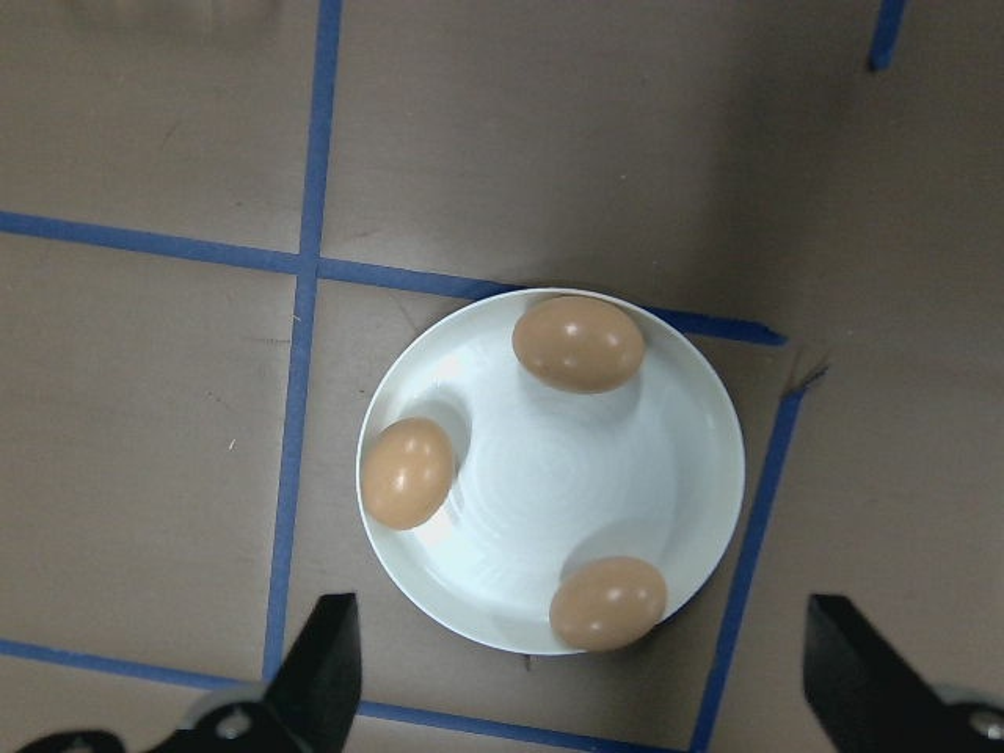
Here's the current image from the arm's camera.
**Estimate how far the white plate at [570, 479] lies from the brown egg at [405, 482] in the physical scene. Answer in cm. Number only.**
8.6

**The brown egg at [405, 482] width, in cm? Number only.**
3.9

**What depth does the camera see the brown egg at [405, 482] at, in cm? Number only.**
32.2

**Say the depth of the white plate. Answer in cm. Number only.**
36.1

